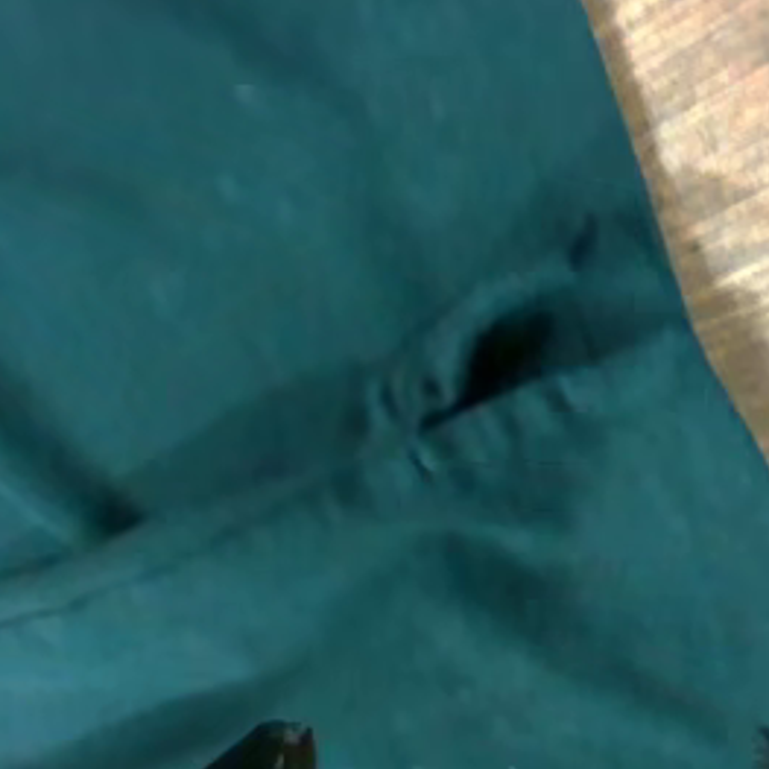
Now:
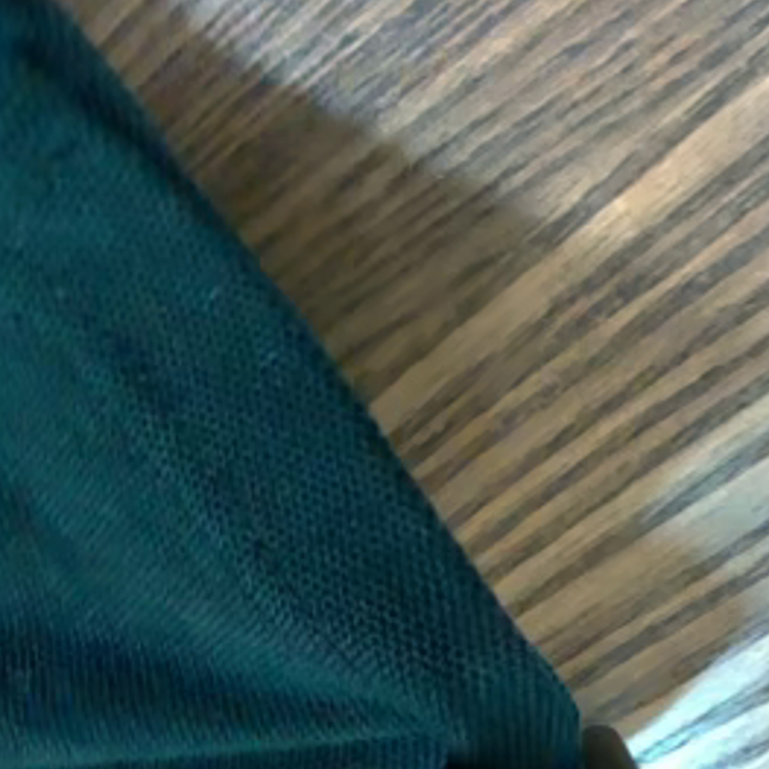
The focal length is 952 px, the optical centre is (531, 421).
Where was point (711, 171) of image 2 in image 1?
out of view
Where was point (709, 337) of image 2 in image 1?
out of view
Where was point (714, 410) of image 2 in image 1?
out of view
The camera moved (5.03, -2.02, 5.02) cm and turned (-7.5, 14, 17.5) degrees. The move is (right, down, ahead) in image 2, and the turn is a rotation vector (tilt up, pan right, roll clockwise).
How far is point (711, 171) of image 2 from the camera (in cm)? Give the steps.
Match in image 1: out of view, so can't triangulate
Depth ≈ 8.7 cm
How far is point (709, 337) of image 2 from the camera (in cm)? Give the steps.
Match in image 1: out of view, so can't triangulate
Depth ≈ 9.5 cm
